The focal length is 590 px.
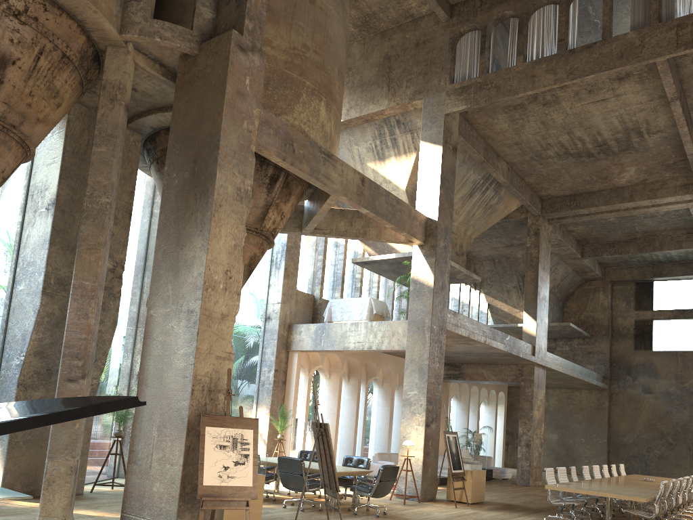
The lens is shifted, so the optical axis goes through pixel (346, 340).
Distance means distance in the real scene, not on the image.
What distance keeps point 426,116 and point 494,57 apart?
4815 millimetres

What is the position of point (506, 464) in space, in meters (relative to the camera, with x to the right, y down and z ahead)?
(7.63, 5.93, 28.37)

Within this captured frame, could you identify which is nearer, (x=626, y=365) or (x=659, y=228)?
(x=659, y=228)

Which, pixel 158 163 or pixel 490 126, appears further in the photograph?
pixel 490 126

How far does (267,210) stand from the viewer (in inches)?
429

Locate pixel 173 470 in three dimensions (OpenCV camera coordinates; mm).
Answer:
(-2046, 1543, 7036)

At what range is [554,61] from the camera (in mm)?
12371

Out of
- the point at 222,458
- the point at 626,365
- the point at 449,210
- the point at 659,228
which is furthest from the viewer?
the point at 626,365

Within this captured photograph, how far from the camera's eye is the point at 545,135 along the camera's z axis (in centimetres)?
1552

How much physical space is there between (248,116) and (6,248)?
39.3 meters

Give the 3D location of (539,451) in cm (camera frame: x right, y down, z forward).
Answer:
(627, 359, 1929)

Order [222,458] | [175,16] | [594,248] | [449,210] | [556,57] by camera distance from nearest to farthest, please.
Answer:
[222,458] < [175,16] < [556,57] < [449,210] < [594,248]

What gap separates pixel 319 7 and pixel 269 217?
382 centimetres

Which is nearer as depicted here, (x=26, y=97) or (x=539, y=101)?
(x=26, y=97)

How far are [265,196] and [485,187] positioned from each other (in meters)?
9.46

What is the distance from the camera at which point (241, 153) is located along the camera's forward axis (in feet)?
25.5

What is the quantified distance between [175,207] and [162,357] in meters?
1.99

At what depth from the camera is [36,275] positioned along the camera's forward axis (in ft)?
30.7

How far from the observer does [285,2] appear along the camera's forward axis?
10.2 metres

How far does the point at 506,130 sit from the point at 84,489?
12.9 meters

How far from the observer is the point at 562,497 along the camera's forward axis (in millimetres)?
11500

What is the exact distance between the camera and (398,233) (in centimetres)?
1350

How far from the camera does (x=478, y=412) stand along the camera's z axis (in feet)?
83.0
